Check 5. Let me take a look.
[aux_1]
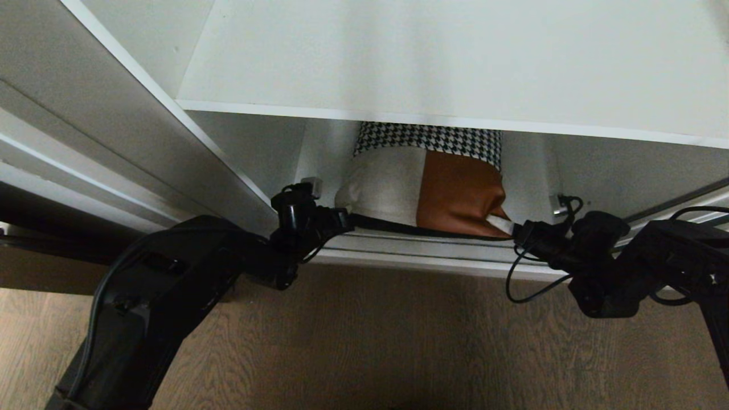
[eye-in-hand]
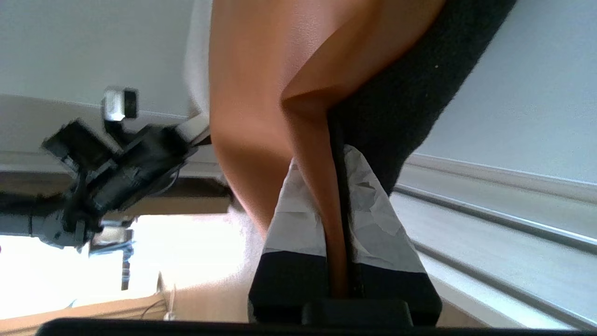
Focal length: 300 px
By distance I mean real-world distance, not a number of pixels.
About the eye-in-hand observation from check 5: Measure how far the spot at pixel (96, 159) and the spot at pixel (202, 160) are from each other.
roughly 22.2 cm
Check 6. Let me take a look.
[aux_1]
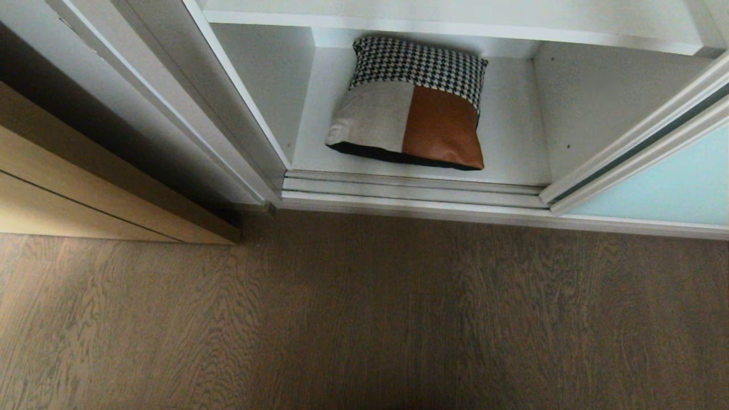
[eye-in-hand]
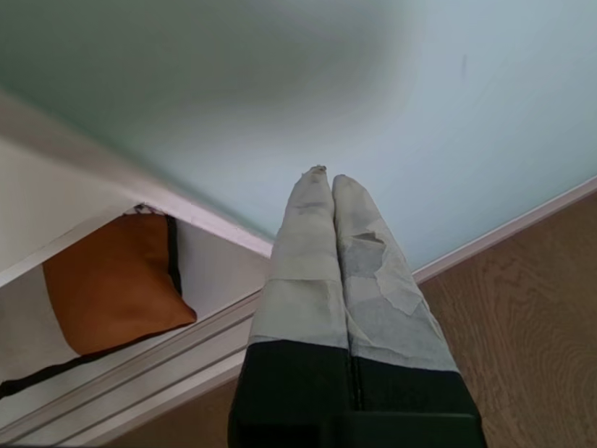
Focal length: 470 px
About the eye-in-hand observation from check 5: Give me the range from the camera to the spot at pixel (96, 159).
I'd estimate 39.9 cm.
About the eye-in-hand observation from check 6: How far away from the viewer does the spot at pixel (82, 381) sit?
I'd estimate 82.7 cm.
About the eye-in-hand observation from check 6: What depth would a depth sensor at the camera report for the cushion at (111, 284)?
That's 70.3 cm.
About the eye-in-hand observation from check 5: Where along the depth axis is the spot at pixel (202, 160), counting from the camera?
Looks like 60.7 cm.
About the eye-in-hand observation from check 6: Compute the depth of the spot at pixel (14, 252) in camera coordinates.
Depth: 35.5 cm.
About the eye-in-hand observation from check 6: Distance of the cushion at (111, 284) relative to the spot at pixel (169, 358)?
My estimate is 18.5 cm.
